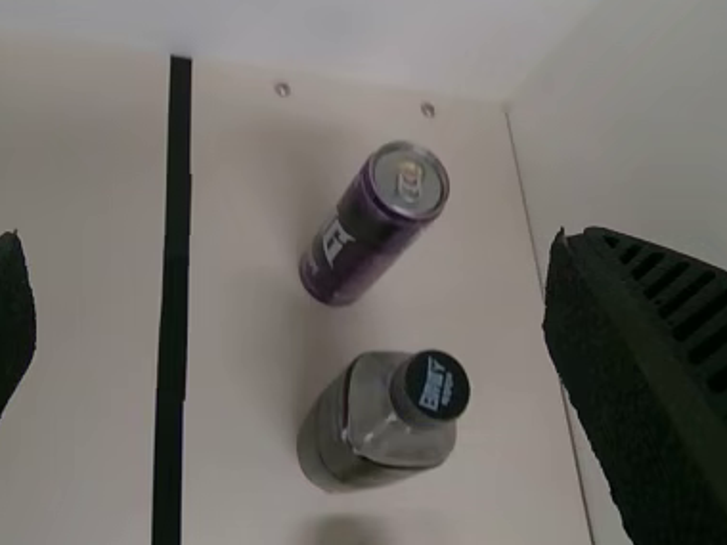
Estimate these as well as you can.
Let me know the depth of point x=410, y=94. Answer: 699 millimetres.
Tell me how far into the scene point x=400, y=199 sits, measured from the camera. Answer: It's roughly 459 millimetres from the lens.
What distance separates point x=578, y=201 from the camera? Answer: Point x=578, y=201 sits about 623 millimetres away.
